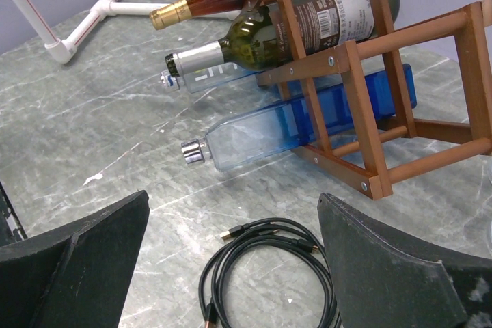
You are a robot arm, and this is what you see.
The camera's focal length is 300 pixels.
nearest to tool tip (the wine bottle at (335, 22) vs the gold cap at (174, 14)) ... The wine bottle.
sideways alignment to the wine rack at (480, 137) ... 209 mm right.
the wine rack at (480, 137) distance to camera ... 253 mm.
